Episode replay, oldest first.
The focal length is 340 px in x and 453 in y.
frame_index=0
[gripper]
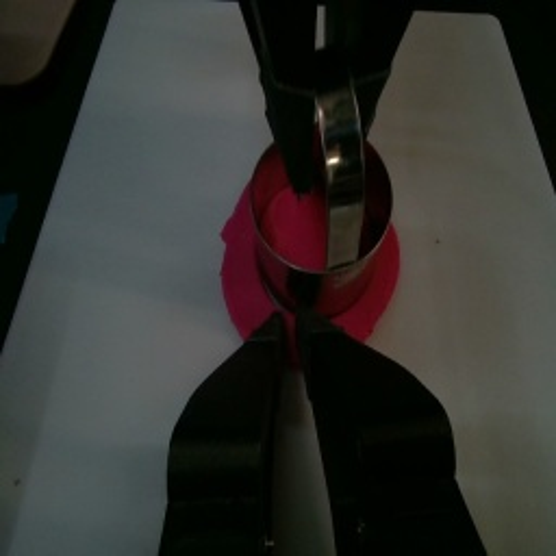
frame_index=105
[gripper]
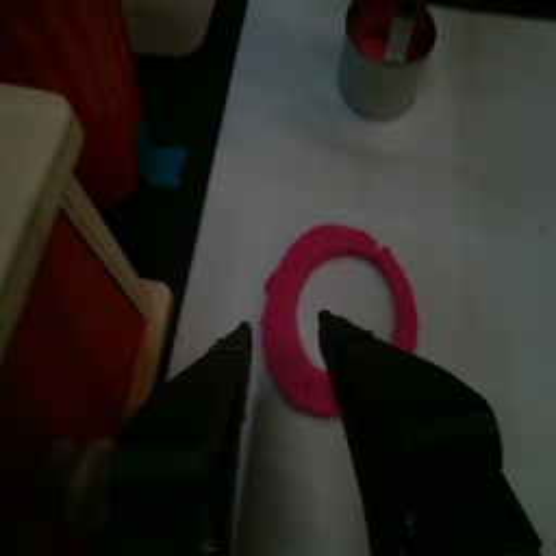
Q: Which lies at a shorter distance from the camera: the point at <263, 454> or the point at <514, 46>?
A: the point at <263, 454>
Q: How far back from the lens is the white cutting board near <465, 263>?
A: 19.6 cm
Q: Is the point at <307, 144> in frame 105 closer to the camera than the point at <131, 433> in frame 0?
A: no
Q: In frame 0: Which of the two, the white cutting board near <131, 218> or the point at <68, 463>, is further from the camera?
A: the white cutting board near <131, 218>
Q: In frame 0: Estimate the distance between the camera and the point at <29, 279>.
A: 15.1 cm
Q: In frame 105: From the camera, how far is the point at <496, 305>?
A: 18.8 cm
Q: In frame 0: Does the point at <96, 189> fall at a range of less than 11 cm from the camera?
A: no
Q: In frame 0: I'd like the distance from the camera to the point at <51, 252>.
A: 15.5 cm
